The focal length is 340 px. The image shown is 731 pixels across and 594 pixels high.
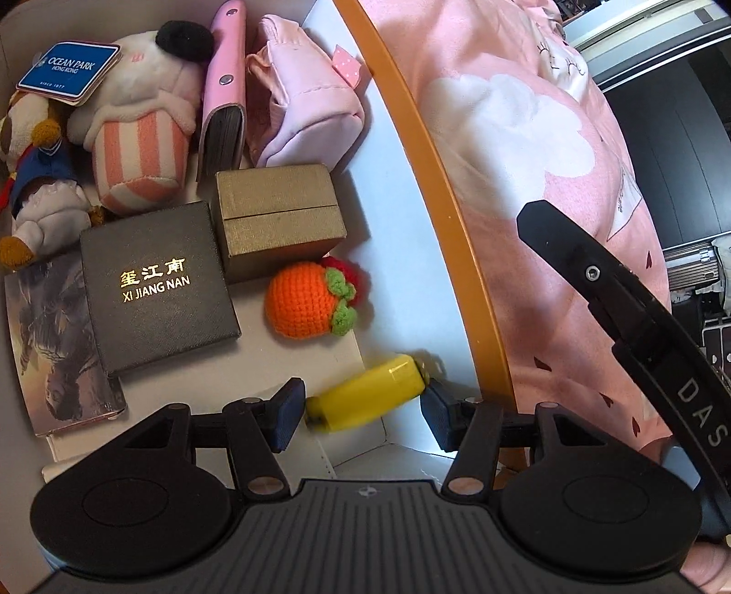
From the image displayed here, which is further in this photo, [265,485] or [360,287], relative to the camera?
[360,287]

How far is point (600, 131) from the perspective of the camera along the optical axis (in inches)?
14.69

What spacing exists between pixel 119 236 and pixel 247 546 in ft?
0.504

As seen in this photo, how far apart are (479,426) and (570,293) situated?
0.150 metres

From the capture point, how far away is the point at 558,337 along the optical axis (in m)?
0.198

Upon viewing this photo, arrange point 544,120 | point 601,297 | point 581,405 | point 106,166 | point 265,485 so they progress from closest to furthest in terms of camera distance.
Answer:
point 265,485 < point 601,297 < point 106,166 < point 581,405 < point 544,120

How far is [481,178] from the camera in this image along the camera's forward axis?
0.198m

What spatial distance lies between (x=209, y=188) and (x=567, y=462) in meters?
0.209

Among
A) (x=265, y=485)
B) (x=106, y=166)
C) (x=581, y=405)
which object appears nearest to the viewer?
(x=265, y=485)

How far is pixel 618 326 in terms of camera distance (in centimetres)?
7.6

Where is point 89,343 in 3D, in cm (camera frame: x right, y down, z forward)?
(-13.7, 1.8, 12.6)

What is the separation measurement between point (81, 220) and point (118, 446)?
5.09 inches

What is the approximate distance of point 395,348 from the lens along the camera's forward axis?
18.1 centimetres

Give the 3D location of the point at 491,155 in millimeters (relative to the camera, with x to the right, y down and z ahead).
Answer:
(80, -97, 195)

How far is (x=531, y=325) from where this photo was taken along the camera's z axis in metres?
0.201

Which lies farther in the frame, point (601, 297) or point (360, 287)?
point (360, 287)

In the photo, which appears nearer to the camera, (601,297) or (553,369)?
(601,297)

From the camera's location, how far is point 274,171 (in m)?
0.152

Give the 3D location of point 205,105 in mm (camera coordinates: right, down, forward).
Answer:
(-77, -95, 128)

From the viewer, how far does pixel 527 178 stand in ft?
0.625

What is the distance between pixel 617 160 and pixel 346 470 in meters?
0.309

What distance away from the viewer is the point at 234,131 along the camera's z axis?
13.9cm

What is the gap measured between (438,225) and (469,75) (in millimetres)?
144
